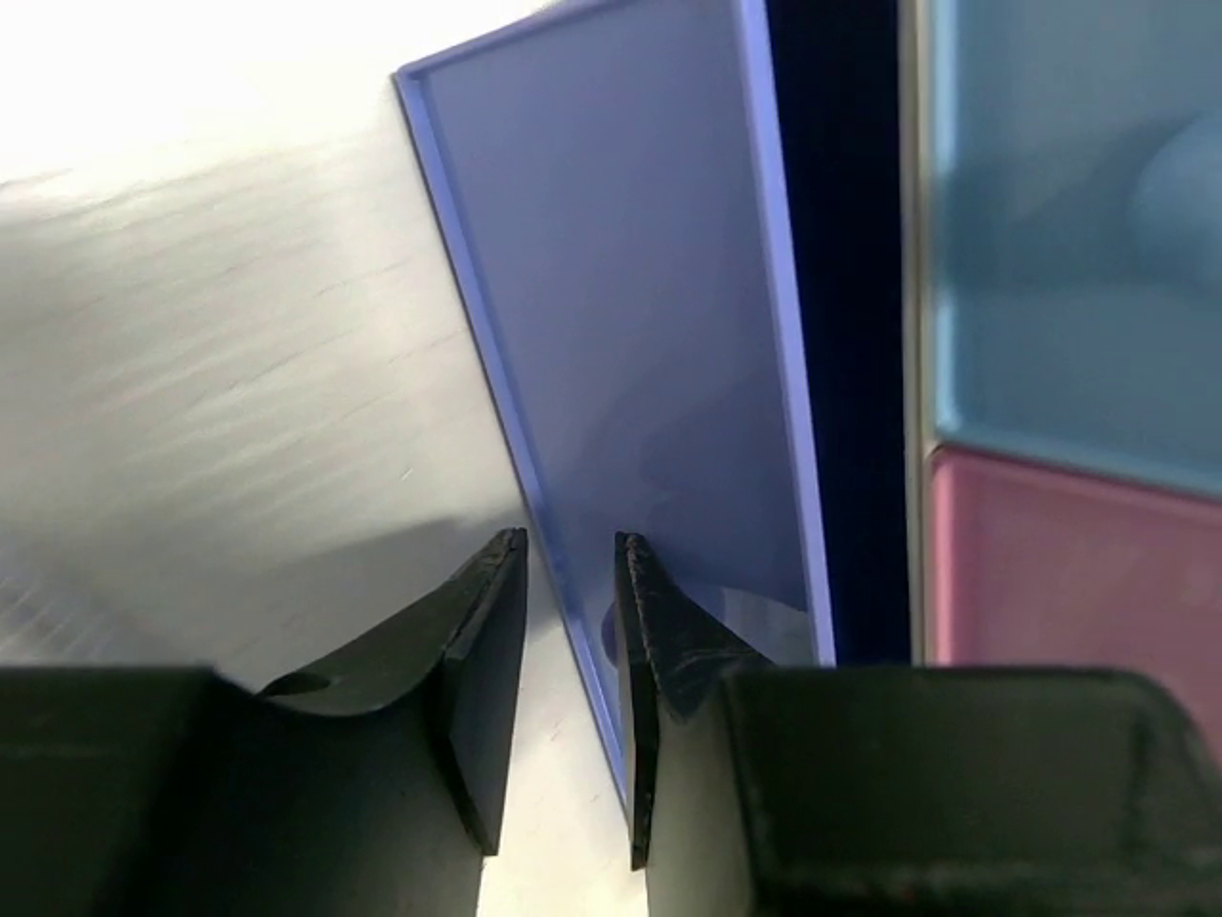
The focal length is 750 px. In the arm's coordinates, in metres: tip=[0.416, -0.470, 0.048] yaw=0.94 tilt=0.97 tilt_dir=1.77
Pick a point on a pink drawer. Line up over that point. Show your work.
Pink drawer: pixel (1058, 568)
Where the gripper would land: (491, 521)
Offset right in the image ~ 0.028 m
Offset up in the image ~ 0.009 m, after correcting for the viewing angle (in raw pixels, the point is below the landing spot)
Image right, in the arm's axes = (cos(yaw), sin(yaw)) = (cos(0.94), sin(0.94)) = (0.590, 0.808)
Image up, in the arm's axes = (-sin(yaw), cos(yaw)) = (-0.808, 0.590)
Move = offset right * image right + offset up * image up = 0.028 * (0.590, 0.808) + 0.009 * (-0.808, 0.590) = (0.009, 0.028) m
New position = tip + move = (0.416, -0.470) + (0.009, 0.028) = (0.425, -0.442) m
Distance to move = sqrt(0.009**2 + 0.028**2) = 0.029 m
Lined up already (within 0.02 m)? 0.029 >= 0.02, so no
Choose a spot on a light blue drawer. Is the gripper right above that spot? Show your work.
Light blue drawer: pixel (1075, 128)
Where the gripper would land: (491, 521)
Offset right in the image ~ 0.008 m
Offset up in the image ~ 0.068 m
Image right, in the arm's axes = (cos(yaw), sin(yaw)) = (cos(0.94), sin(0.94)) = (0.590, 0.808)
Image up, in the arm's axes = (-sin(yaw), cos(yaw)) = (-0.808, 0.590)
Move = offset right * image right + offset up * image up = 0.008 * (0.590, 0.808) + 0.068 * (-0.808, 0.590) = (-0.050, 0.047) m
New position = tip + move = (0.416, -0.470) + (-0.050, 0.047) = (0.366, -0.423) m
Distance to move = sqrt((-0.050)**2 + 0.047**2) = 0.069 m
Lined up (within 0.02 m)? 0.069 >= 0.02, so no
